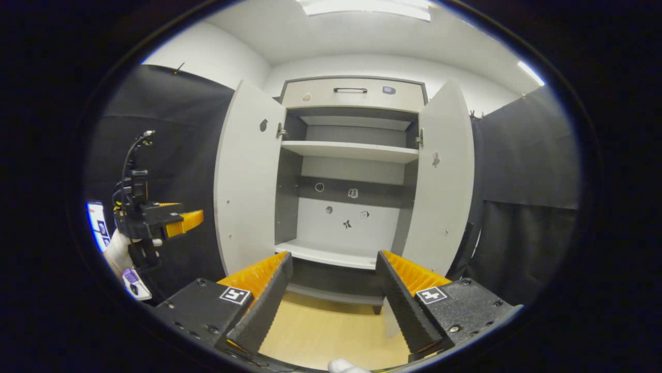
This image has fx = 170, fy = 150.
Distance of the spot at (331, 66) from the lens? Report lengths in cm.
Roughly 126.9cm.
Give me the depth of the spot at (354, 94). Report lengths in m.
About 0.482m.
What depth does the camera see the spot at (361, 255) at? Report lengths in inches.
Its depth is about 26.7in.
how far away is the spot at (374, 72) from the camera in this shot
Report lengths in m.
It's 1.170m away.
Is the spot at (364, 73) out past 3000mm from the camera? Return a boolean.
false
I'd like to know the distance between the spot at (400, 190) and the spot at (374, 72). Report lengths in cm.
About 135.3cm, straight-line.
